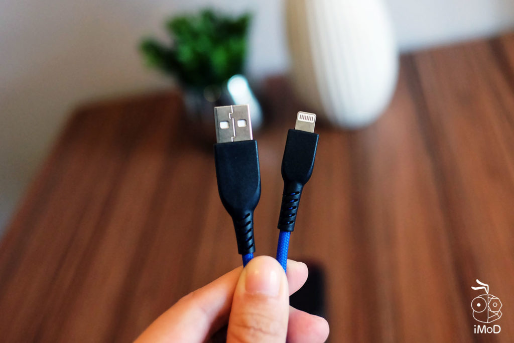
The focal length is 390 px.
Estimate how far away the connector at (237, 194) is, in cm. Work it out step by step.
Endpoints: (232, 105), (245, 265)
Real span ~ 5.5 cm
Apparent span = sqrt((245 - 232)**2 + (265 - 105)**2) = 161 px
Distance from the camera = focal length * real span / apparent span = 390 * 5.5 / 161 = 13.3 cm
